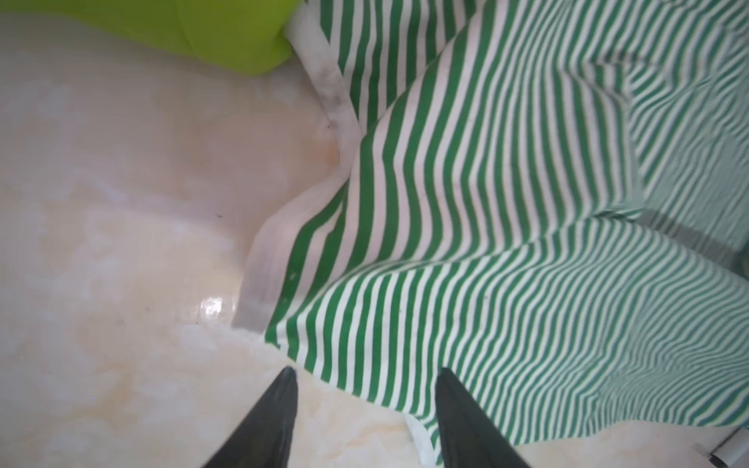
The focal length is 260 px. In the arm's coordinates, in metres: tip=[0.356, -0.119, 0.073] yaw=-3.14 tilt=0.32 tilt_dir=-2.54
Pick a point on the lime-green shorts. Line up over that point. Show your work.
Lime-green shorts: at (202, 32)
Where the gripper would land: (336, 297)
Offset right in the image ≈ -0.043 m
Offset up in the image ≈ 0.107 m
Image right, in the arm's axes = (cos(yaw), sin(yaw)) = (cos(-3.14), sin(-3.14)) = (-1.000, -0.002)
Image up, in the arm's axes = (-sin(yaw), cos(yaw)) = (0.002, -1.000)
Move = offset right · image right + offset up · image up = -0.043 · (-1.000, -0.002) + 0.107 · (0.002, -1.000) = (0.043, -0.107) m
New position = tip + move = (0.356, -0.119) + (0.043, -0.107) = (0.399, -0.226) m
Length of the move = √(0.043² + (-0.107)²) = 0.115 m
Lined up before the move (within 0.02 m)? 0.115 ≥ 0.02, so no
